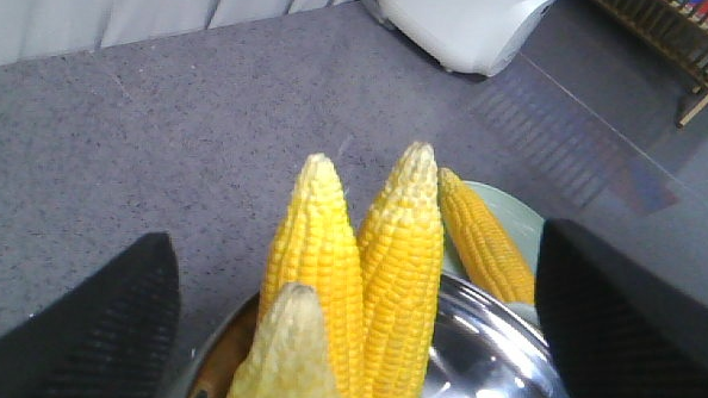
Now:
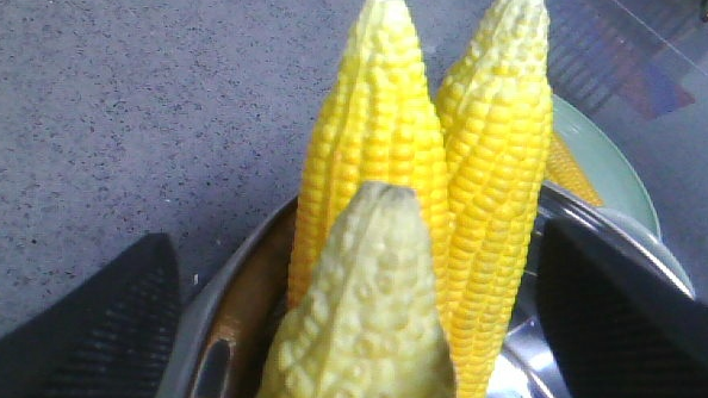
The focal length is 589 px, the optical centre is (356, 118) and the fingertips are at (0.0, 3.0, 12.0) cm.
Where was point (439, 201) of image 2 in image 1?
[352, 295]
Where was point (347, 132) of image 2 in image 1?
[290, 247]
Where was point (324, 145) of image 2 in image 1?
[276, 255]
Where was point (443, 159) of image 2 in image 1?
[357, 265]
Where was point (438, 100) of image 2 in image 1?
[362, 221]
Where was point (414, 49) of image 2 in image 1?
[336, 192]
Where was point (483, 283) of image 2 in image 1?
[395, 356]
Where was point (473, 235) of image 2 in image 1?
[386, 320]
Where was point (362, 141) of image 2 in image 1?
[300, 253]
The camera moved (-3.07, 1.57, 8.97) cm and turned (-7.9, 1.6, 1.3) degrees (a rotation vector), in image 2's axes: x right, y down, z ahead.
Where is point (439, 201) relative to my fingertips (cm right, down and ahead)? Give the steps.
Match in image 1: (352, 295)
Lens distortion: small
With the camera's turn undone = (352, 295) rotated by (7.9, -1.6, -1.3) degrees = (339, 210)
Shift in x = 339 - 439 = -100 px
Pixels from centre = 339 - 356 = -17 px
Depth = (focal length · move right - pixels from centre · move ahead) / shift = (589 · (-3.07) - (-17) · 8.97) / (-100) = (-1808.23 - (-152.49)) / (-100) = -1655.74 / (-100) = 16.6 cm
Right of the camera = (x - centre x) · depth / focal length = (439 - 356) · 16.6 / 589 = 2.3 cm
Down from the camera = (y - centre y) · depth / focal length = (201 - 118) · 16.6 / 589 = 2.3 cm
From the fingertips = (right, down, depth) - fingertips = (2.3, 2.3, 16.6) - (0.0, 3.0, 12.0) = (2.3, -0.7, 4.6) cm
Is that point where the fingertips would close? no
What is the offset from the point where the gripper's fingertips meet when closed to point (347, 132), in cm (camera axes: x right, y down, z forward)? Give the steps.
Match in image 1: (290, 247)
Lens distortion: small
With the camera's turn undone = (290, 247) rotated by (7.9, -1.6, -1.3) degrees = (277, 166)
Shift in x = 277 - 347 = -70 px
Pixels from centre = 277 - 356 = -79 px
Depth = (focal length · move right - pixels from centre · move ahead) / shift = (589 · (-3.07) - (-79) · 8.97) / (-70) = (-1808.23 - (-708.63)) / (-70) = -1099.6 / (-70) = 15.7 cm
Right of the camera = (x - centre x) · depth / focal length = (347 - 356) · 15.7 / 589 = -0.2 cm
Down from the camera = (y - centre y) · depth / focal length = (132 - 118) · 15.7 / 589 = 0.4 cm
From the fingertips = (right, down, depth) - fingertips = (-0.2, 0.4, 15.7) - (0.0, 3.0, 12.0) = (-0.2, -2.6, 3.7) cm
Is that point where the fingertips would close? no
